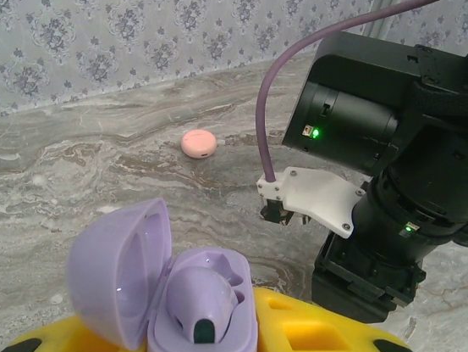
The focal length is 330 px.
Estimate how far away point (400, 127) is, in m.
0.163
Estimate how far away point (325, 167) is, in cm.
45.4
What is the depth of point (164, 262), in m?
0.074
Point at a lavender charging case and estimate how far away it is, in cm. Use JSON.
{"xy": [190, 299], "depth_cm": 5.8}
